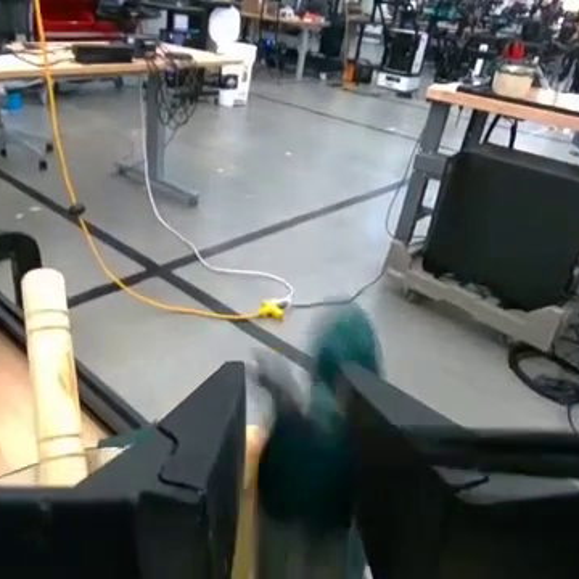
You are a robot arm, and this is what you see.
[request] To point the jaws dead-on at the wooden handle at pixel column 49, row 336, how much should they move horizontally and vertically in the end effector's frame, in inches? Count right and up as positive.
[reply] -3.2, -1.1
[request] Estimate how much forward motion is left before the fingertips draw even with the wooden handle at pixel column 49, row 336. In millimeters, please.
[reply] 79
